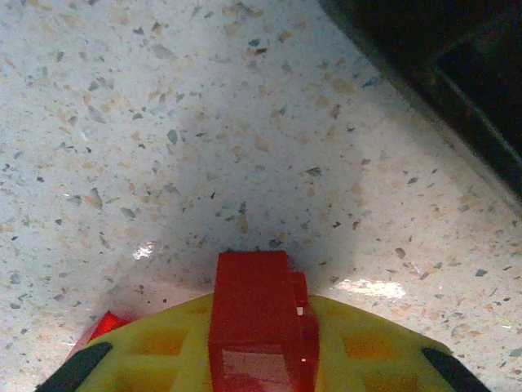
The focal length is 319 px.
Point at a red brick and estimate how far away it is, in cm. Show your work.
Position in the image: (259, 322)
Edge pixels: (210, 321), (316, 321)
Apparent size = 316 − 210 = 106 px
Real size ≈ 2.4 cm
Distance = focal length × real size ÷ apparent size = 319 × 2.4 ÷ 106 = 7.2 cm
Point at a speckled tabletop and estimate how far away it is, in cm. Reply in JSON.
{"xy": [203, 122], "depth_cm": 7.6}
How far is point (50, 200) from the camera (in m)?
0.086
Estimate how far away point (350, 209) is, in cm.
8.5
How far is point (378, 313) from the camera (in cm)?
10.0
